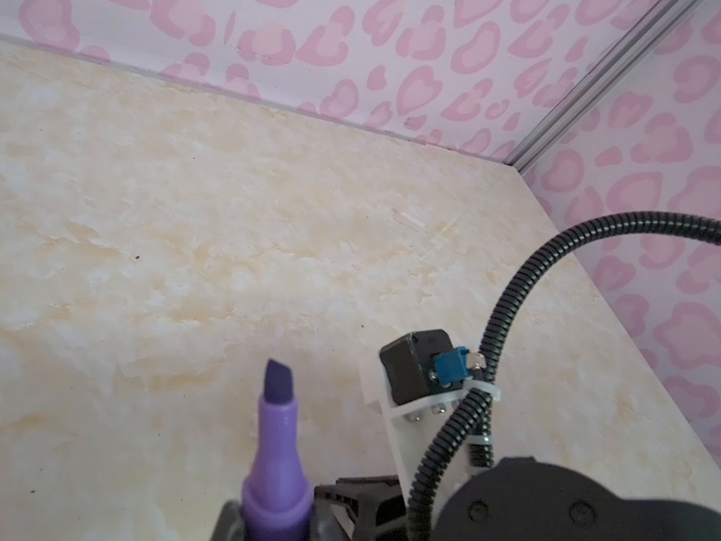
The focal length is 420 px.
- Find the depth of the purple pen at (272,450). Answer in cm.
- 7.7 cm
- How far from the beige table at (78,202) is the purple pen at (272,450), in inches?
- 13.1 in
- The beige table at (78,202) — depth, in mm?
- 314 mm
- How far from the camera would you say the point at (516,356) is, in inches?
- 20.6 in
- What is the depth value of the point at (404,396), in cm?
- 22.4 cm
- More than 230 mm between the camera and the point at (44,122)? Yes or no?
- yes
